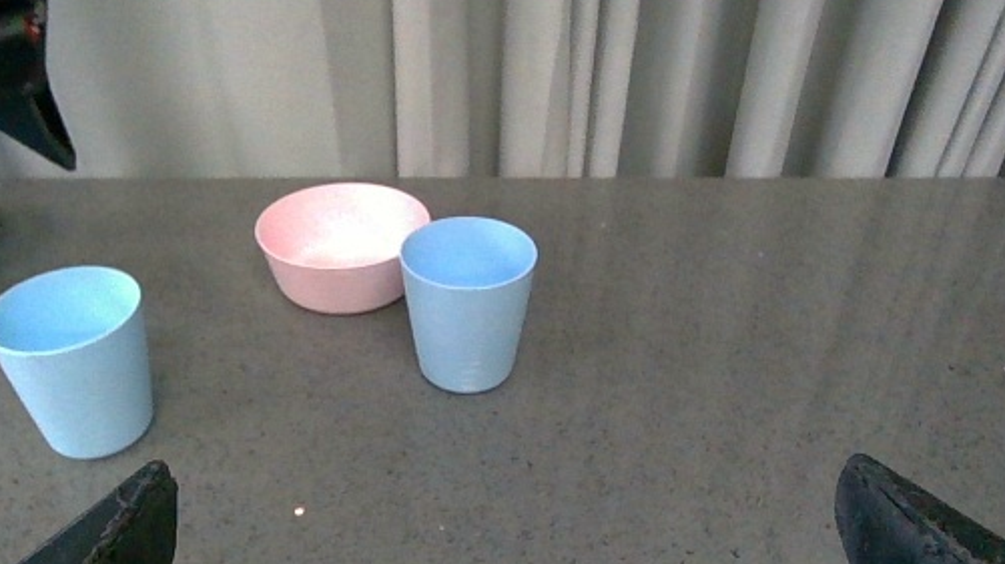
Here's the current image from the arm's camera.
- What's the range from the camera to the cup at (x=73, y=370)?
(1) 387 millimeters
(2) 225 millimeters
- 1
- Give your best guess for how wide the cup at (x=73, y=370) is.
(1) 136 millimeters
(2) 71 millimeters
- 2
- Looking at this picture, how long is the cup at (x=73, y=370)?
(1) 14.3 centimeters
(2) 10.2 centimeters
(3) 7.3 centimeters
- 2
